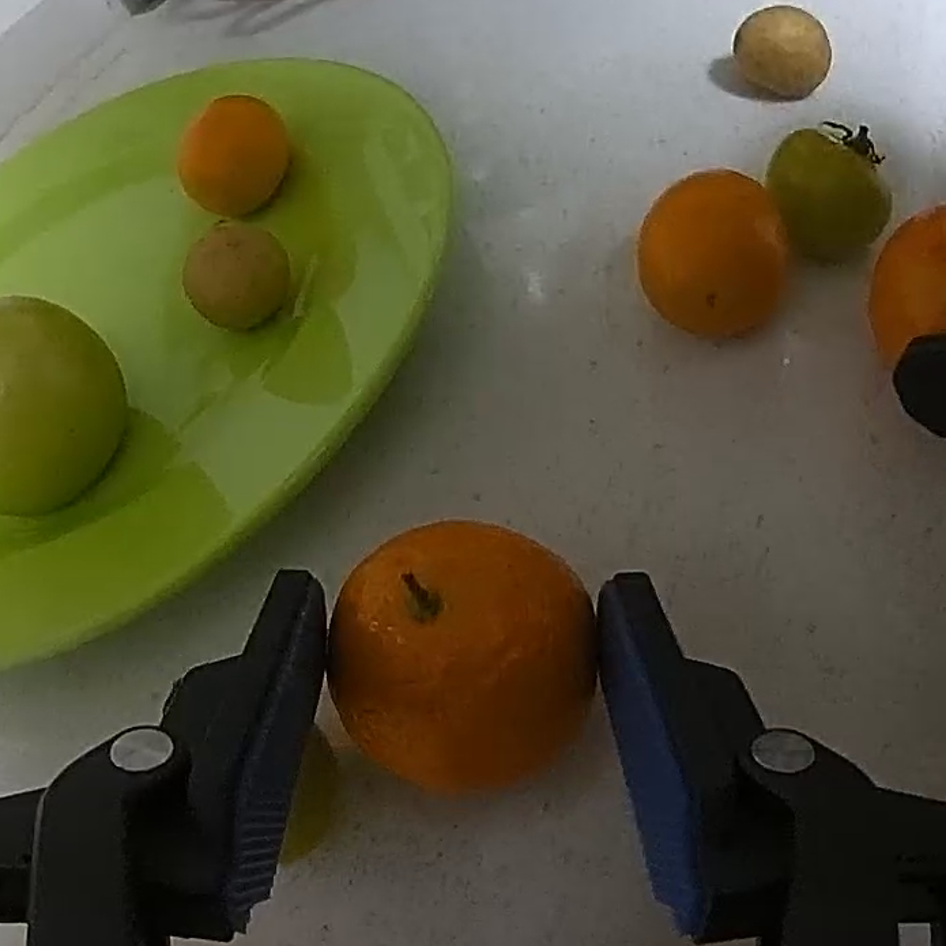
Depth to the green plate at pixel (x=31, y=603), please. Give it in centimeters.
It's about 14.9 cm away.

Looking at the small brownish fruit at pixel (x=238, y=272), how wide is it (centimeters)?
My estimate is 2.5 cm.

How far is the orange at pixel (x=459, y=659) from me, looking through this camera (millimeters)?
The depth is 103 mm.

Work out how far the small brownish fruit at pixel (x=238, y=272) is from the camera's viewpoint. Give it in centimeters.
Roughly 18.9 cm.

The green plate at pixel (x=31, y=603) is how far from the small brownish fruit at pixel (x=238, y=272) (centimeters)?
Just about 8.8 cm.

